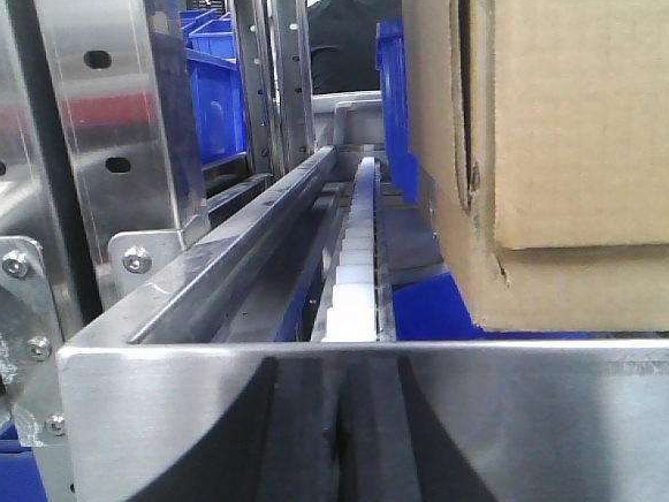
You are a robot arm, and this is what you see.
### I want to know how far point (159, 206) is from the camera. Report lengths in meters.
Its depth is about 0.286 m.

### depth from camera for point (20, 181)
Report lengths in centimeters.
Point (20, 181) sits about 27.9 cm away.

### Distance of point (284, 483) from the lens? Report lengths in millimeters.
Looks like 71 mm.

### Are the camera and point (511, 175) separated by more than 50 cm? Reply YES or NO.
NO

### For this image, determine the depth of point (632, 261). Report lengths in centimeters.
Approximately 21.1 cm.

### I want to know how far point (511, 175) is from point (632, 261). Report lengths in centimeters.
Looks like 5.6 cm.

